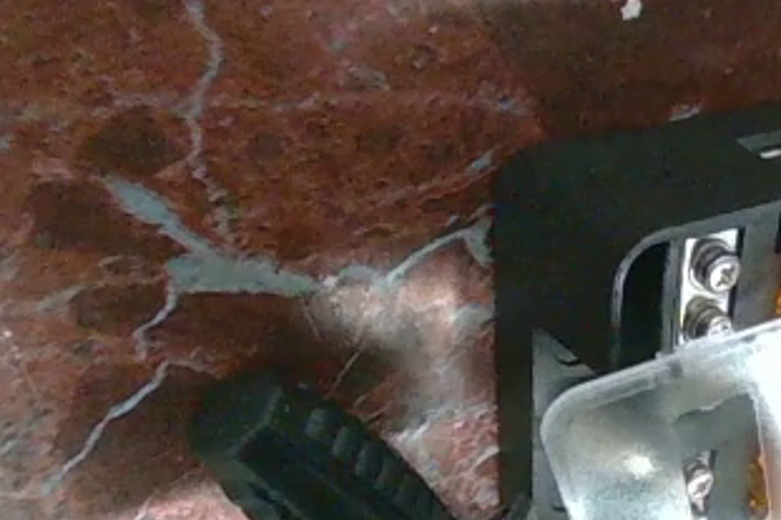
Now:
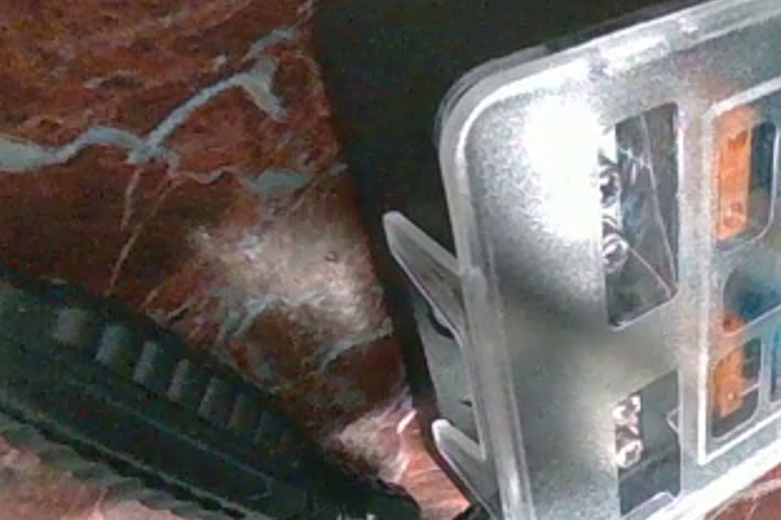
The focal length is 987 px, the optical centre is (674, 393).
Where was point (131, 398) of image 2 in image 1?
[350, 487]
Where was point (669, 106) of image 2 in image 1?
moved
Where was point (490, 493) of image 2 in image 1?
moved
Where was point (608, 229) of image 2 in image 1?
moved
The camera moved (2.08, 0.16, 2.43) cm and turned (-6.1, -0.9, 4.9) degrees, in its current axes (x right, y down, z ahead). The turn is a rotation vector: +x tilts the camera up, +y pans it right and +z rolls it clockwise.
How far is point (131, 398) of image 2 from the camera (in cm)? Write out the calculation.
In image 1: (350, 487)
Lens distortion: small
With the camera's turn undone = (350, 487) rotated by (6.1, 0.9, -4.9) degrees = (374, 408)
Disparity in x = 374 - 131 = 243 px
Pixels from centre = 374 - 674 = -300 px
Depth = (focal length * move right - pixels from centre * move ahead) / disparity = (987 * 2.08 - (-300) * 2.43) / 243 = (2052.96 - (-729)) / 243 = 2781.96 / 243 = 11.4 cm
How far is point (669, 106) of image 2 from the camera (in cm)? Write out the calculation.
In image 1: it moved, so can't triangulate
Depth by eye ~ 11.3 cm
